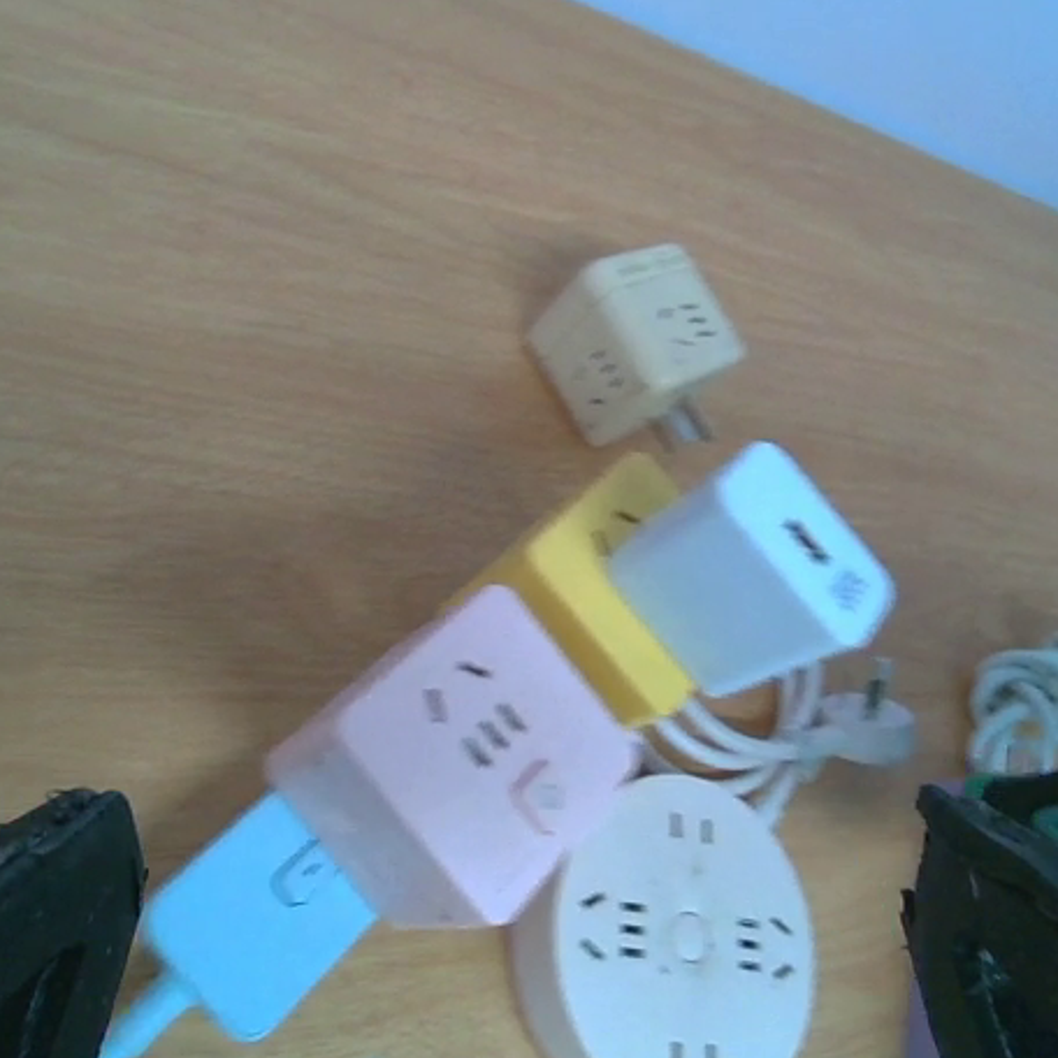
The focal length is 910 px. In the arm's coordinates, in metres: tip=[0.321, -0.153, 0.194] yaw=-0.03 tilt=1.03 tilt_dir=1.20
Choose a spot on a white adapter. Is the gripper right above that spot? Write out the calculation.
White adapter: pixel (752, 567)
Where the gripper would land: (194, 928)
Error right in the picture ≈ 0.089 m
Error up in the picture ≈ 0.076 m
Picture right, in the arm's axes = (cos(yaw), sin(yaw)) = (cos(-0.03), sin(-0.03)) = (1.000, -0.030)
Picture up, in the arm's axes = (-sin(yaw), cos(yaw)) = (0.030, 1.000)
Move = error right · picture right + error up · picture up = 0.089 · (1.000, -0.030) + 0.076 · (0.030, 1.000) = (0.091, 0.073) m
New position = tip + move = (0.321, -0.153) + (0.091, 0.073) = (0.412, -0.080) m
Length of the move = √(0.091² + 0.073²) = 0.117 m
Lined up (within 0.02 m)? 0.117 ≥ 0.02, so no
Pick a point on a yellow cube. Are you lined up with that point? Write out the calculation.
Yellow cube: pixel (578, 567)
Where the gripper would land: (194, 928)
Error right in the picture ≈ 0.071 m
Error up in the picture ≈ 0.089 m
Picture right, in the arm's axes = (cos(yaw), sin(yaw)) = (cos(-0.03), sin(-0.03)) = (1.000, -0.030)
Picture up, in the arm's axes = (-sin(yaw), cos(yaw)) = (0.030, 1.000)
Move = error right · picture right + error up · picture up = 0.071 · (1.000, -0.030) + 0.089 · (0.030, 1.000) = (0.074, 0.087) m
New position = tip + move = (0.321, -0.153) + (0.074, 0.087) = (0.395, -0.066) m
Length of the move = √(0.074² + 0.087²) = 0.114 m
Lined up (within 0.02 m)? 0.114 ≥ 0.02, so no
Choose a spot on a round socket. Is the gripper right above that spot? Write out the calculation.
Round socket: pixel (680, 961)
Where the gripper would land: (194, 928)
Error right in the picture ≈ 0.145 m
Error up in the picture ≈ -0.002 m
Picture right, in the arm's axes = (cos(yaw), sin(yaw)) = (cos(-0.03), sin(-0.03)) = (1.000, -0.030)
Picture up, in the arm's axes = (-sin(yaw), cos(yaw)) = (0.030, 1.000)
Move = error right · picture right + error up · picture up = 0.145 · (1.000, -0.030) + (-0.002) · (0.030, 1.000) = (0.145, -0.006) m
New position = tip + move = (0.321, -0.153) + (0.145, -0.006) = (0.466, -0.159) m
Length of the move = √(0.145² + (-0.006)²) = 0.145 m
Lined up (within 0.02 m)? 0.145 ≥ 0.02, so no
